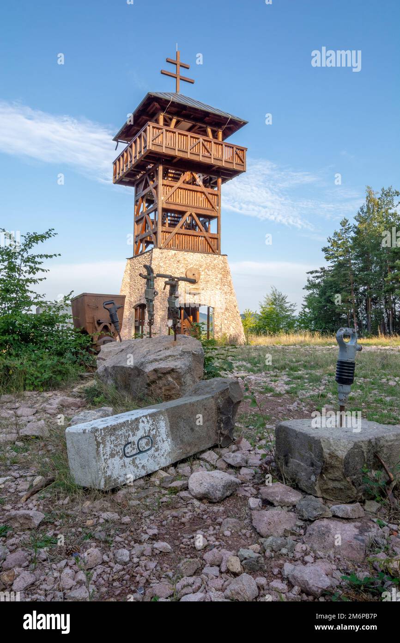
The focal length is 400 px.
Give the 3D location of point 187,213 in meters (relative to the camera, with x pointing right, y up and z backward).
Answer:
(-0.56, 4.81, -17.58)

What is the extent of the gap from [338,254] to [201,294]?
20242 millimetres

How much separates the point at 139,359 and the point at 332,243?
3216cm

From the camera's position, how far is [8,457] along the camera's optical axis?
3.81m

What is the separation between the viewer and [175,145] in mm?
16547

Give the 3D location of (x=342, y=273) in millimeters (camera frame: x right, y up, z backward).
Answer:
(11105, 3762, -30859)

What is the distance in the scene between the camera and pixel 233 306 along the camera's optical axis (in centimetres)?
1845

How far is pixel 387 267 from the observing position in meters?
30.5

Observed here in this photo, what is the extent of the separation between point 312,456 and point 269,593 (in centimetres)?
102

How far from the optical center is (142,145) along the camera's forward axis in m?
16.7

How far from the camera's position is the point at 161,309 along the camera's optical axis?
16.2 metres

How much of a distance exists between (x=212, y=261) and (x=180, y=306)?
2514 mm

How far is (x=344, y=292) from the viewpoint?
3127 centimetres

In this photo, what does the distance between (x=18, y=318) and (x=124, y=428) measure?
204 inches

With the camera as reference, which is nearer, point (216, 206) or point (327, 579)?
point (327, 579)

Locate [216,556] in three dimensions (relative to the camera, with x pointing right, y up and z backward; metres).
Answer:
(0.09, -1.32, -2.23)

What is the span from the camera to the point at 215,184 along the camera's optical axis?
19.1 metres

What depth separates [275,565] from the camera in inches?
85.1

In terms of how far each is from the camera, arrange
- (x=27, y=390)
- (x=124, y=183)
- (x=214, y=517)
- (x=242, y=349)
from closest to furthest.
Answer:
(x=214, y=517) < (x=27, y=390) < (x=242, y=349) < (x=124, y=183)

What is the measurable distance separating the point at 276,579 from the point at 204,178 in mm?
19156

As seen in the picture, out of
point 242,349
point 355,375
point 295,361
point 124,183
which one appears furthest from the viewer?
point 124,183

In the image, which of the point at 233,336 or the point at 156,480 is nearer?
the point at 156,480

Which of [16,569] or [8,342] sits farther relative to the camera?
[8,342]
